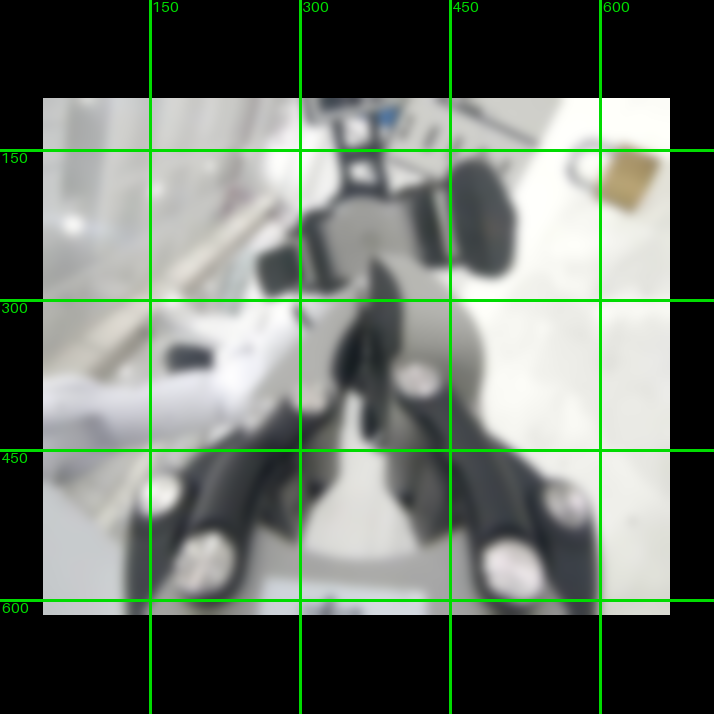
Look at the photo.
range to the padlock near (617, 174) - 0.30 m.
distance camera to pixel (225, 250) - 5.83 m.
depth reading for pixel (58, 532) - 0.40 m.
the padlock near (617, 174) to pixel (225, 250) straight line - 6.08 m.
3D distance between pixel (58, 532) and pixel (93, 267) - 4.72 m.
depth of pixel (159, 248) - 5.16 m.
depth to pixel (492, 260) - 0.18 m.
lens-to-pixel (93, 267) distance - 4.21 m.
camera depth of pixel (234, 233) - 5.92 m.
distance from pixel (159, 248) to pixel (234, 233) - 1.18 m.
